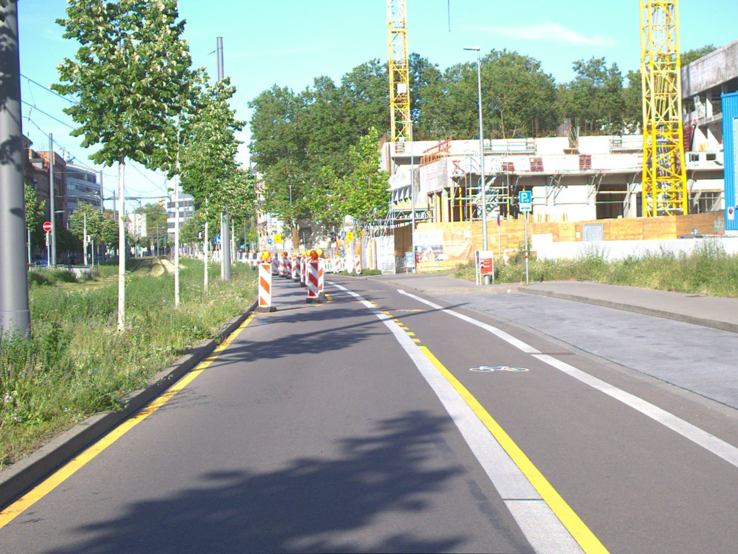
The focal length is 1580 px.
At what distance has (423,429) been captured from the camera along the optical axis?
13.5 m

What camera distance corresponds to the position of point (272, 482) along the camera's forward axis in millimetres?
10586

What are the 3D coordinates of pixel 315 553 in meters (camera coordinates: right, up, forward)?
(-0.27, -1.40, 8.08)

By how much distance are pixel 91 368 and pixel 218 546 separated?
6546mm

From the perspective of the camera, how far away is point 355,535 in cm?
853

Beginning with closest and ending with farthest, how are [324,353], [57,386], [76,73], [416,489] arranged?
[416,489] < [57,386] < [324,353] < [76,73]

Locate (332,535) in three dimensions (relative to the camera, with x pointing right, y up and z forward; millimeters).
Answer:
(-195, -1385, 8539)

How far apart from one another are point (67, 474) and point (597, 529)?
3812 millimetres

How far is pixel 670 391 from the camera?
56.4ft

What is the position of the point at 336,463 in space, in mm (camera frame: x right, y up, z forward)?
(-229, -1327, 11317)

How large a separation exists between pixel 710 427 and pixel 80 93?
14046 millimetres

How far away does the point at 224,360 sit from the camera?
21.8 metres

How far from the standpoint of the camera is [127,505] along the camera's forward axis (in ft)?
31.3

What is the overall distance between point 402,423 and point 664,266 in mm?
33455

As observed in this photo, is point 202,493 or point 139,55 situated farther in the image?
point 139,55

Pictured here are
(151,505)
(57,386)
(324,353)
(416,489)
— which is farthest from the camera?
(324,353)

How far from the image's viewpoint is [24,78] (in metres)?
16.8

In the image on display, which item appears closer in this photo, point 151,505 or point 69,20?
point 151,505

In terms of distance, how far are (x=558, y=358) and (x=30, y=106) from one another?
8.85 metres

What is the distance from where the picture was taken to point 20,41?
1679 centimetres

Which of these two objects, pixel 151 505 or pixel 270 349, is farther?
pixel 270 349

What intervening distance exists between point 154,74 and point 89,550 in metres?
18.1

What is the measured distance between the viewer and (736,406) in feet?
50.3
